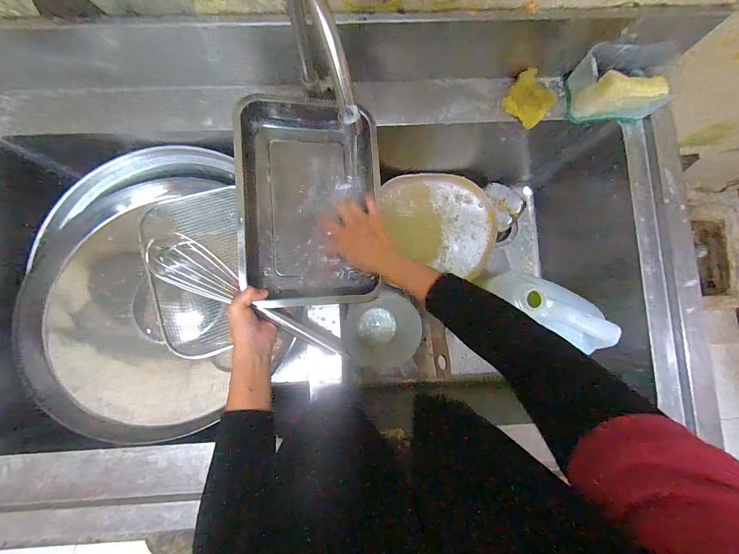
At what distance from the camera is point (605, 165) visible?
617 mm

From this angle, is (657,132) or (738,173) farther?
(738,173)

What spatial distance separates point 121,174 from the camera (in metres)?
0.600

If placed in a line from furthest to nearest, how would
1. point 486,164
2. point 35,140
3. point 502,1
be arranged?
1. point 486,164
2. point 35,140
3. point 502,1

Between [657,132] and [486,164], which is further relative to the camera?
[486,164]

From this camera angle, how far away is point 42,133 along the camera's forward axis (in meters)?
0.582

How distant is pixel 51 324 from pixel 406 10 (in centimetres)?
73.6

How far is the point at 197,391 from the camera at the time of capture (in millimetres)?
559

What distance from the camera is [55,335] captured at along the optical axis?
547 millimetres

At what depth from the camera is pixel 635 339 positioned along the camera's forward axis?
0.572 meters

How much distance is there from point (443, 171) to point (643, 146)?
0.392 metres

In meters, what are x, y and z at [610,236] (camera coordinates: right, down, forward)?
(0.453, -0.077, 0.620)

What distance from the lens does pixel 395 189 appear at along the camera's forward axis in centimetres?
78.8

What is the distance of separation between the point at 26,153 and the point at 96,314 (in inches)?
11.59

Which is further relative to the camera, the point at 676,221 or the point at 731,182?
the point at 731,182

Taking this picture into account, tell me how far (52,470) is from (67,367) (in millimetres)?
151

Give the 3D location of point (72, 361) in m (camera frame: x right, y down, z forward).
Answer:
(-0.491, 0.140, 0.542)

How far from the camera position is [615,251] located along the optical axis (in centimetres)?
60.7

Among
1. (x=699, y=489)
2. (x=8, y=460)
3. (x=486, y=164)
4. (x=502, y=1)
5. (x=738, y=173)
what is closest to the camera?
(x=699, y=489)

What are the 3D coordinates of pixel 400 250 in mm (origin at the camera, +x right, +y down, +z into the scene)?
(75, -63, 798)

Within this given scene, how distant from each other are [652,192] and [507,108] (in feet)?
0.930

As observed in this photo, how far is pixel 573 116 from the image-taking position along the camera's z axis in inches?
21.80

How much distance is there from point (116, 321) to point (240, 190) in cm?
35.5
